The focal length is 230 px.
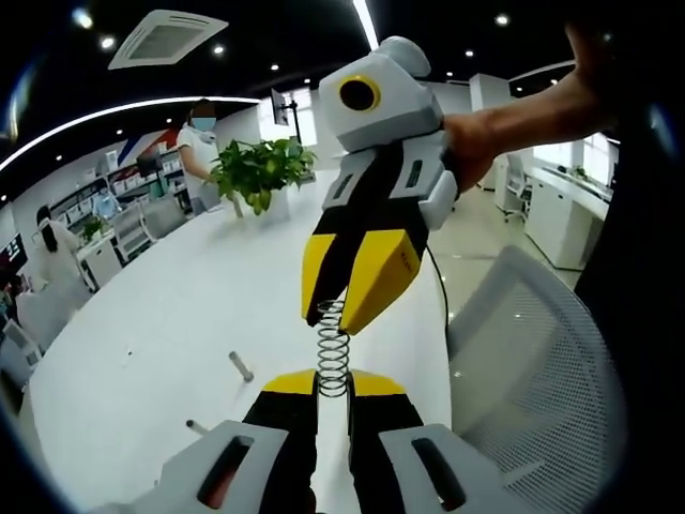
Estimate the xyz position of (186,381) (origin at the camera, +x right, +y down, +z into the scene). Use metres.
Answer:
(-0.239, 0.182, 0.267)

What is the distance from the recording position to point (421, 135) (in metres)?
0.12

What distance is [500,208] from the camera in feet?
9.01

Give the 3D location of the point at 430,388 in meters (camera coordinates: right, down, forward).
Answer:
(0.119, 0.154, 0.241)

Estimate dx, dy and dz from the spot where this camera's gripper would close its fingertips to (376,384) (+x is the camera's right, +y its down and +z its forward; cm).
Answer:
(1.3, -0.9, -3.0)

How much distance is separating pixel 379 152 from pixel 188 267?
26.50 inches

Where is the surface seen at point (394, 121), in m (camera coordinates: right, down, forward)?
(0.036, -0.093, 0.120)

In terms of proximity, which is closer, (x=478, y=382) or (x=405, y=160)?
(x=405, y=160)

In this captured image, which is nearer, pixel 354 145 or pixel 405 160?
pixel 405 160

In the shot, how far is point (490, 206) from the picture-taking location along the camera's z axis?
2.99 metres

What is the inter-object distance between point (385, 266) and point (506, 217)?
11.071ft

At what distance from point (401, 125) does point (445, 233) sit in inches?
97.38

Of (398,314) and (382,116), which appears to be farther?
(398,314)

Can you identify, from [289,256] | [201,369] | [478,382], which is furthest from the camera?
[289,256]

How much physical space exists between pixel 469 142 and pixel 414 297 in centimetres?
29.8

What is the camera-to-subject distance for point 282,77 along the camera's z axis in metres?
3.86

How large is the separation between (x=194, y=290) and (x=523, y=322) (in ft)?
2.12

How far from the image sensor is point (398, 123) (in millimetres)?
120

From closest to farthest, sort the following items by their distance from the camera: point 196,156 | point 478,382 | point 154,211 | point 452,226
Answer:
1. point 478,382
2. point 196,156
3. point 154,211
4. point 452,226

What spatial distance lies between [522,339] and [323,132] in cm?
587.1

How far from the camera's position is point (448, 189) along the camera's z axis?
3.97 inches

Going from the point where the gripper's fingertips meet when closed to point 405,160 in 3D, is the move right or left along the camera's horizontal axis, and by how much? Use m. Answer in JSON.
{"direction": "right", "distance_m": 0.037}

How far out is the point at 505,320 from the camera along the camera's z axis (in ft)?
0.73

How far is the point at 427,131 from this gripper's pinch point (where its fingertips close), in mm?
154

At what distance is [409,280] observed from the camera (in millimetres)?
99

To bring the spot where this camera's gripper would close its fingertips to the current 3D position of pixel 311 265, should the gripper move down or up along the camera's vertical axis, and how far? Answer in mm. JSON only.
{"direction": "up", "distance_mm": 60}

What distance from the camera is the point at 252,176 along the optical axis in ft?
2.15
